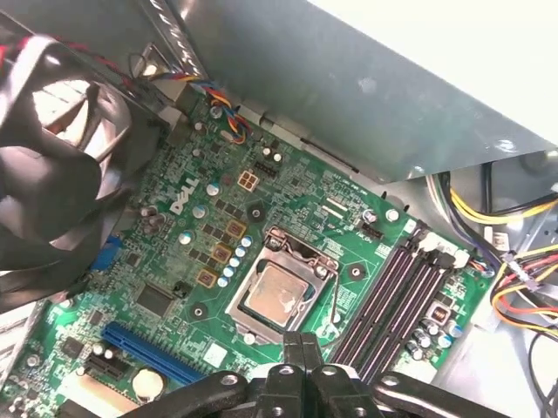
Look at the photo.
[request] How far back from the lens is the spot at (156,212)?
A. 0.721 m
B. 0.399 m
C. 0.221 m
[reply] C. 0.221 m
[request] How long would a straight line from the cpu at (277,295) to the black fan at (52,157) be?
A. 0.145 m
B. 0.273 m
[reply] A. 0.145 m
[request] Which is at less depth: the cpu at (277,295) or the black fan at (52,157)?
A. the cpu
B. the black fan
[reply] B. the black fan
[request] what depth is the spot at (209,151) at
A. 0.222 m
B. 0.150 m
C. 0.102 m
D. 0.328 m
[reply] A. 0.222 m
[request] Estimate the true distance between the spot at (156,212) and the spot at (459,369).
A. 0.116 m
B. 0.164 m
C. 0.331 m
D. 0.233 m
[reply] D. 0.233 m
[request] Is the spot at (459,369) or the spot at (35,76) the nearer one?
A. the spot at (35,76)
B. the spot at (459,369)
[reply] A. the spot at (35,76)
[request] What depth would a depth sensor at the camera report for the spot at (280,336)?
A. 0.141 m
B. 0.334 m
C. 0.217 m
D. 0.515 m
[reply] C. 0.217 m
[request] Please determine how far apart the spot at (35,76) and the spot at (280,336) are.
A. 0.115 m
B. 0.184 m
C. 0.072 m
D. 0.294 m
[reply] B. 0.184 m
